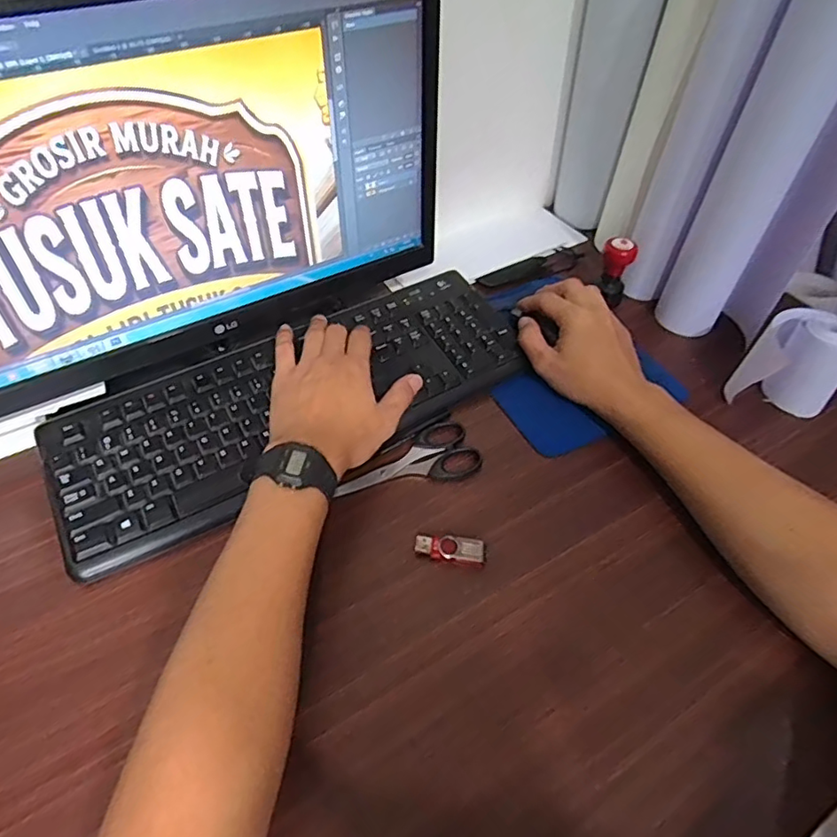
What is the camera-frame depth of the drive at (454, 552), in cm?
43.0
